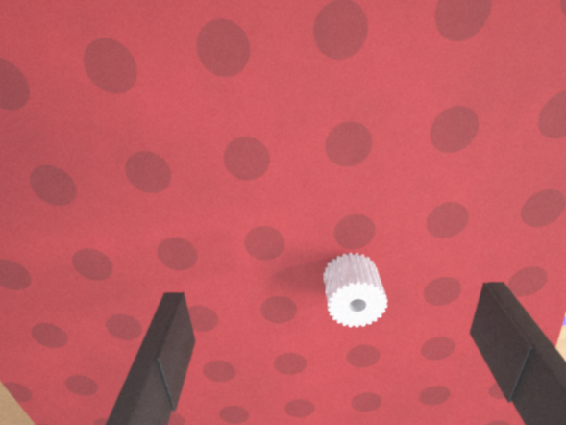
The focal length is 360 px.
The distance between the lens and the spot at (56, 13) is 139 mm.
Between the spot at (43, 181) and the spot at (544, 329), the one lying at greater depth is the spot at (544, 329).
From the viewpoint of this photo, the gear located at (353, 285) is 169 mm away.
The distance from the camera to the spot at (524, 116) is 155 mm.
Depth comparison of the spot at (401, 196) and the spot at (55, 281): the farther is the spot at (55, 281).
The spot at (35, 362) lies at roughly 232 mm from the camera.
